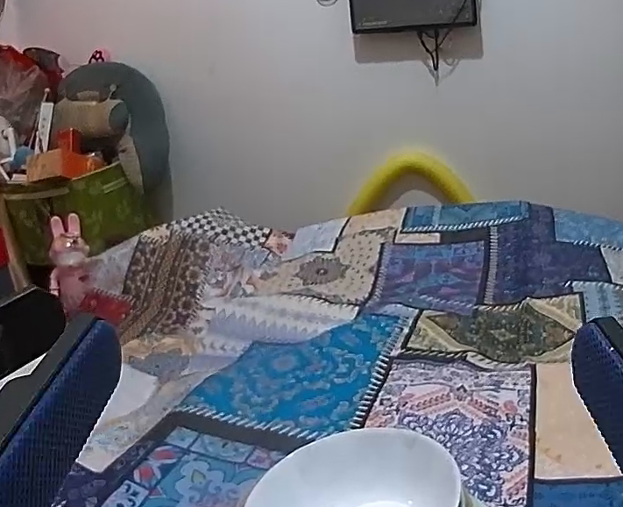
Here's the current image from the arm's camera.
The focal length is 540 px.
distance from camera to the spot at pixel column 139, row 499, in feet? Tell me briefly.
Depth: 1.5ft.
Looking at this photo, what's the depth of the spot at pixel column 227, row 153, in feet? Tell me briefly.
It's about 6.4ft away.
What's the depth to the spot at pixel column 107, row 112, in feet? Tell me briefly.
The camera is 5.9ft from the spot at pixel column 107, row 112.
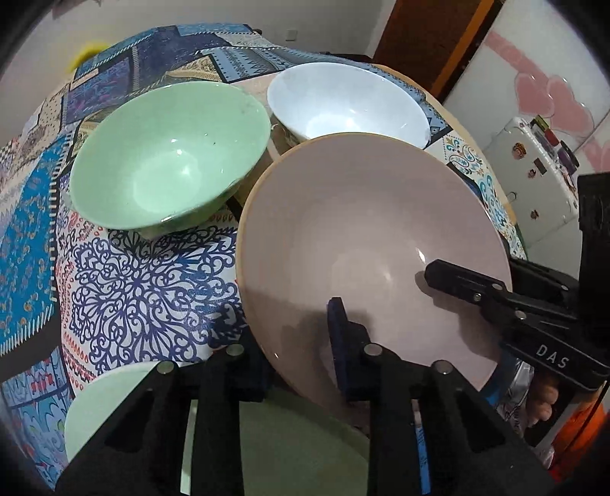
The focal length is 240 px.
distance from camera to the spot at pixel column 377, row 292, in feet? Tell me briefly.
Depth: 0.5ft.
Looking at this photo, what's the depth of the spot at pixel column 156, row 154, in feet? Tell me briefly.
It's about 0.5ft away.
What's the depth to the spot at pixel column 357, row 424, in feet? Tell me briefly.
The camera is 0.2ft from the spot at pixel column 357, row 424.
